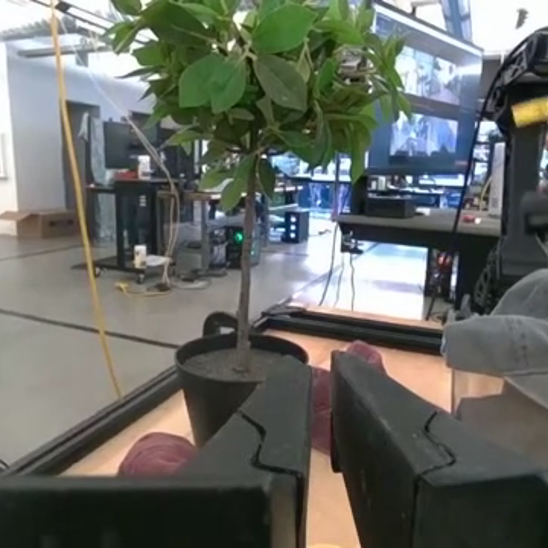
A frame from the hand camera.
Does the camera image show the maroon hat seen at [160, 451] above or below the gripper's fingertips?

below

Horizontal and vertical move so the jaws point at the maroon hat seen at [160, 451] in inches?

3.6 left, 7.4 down

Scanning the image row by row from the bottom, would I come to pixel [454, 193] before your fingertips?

no

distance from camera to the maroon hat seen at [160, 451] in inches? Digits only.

14.3

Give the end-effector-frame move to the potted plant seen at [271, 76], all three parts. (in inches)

0.4 left, 2.9 up, 13.1 forward

